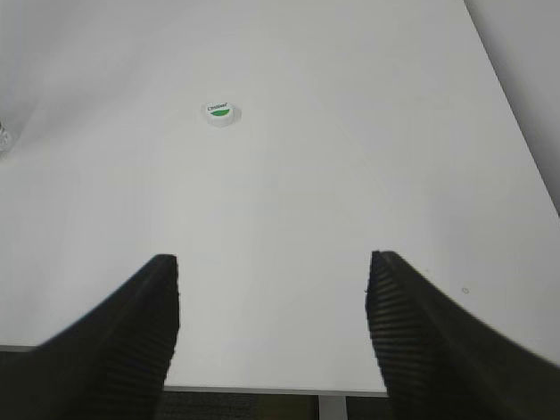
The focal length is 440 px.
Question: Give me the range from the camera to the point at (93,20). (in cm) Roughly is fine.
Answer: about 55 centimetres

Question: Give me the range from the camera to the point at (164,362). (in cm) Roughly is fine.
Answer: about 11 centimetres

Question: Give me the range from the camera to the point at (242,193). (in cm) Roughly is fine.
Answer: about 43 centimetres

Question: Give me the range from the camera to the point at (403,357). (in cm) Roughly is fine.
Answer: about 10 centimetres

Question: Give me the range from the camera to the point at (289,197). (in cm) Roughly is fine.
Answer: about 43 centimetres

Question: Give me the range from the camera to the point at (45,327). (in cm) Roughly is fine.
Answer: about 34 centimetres

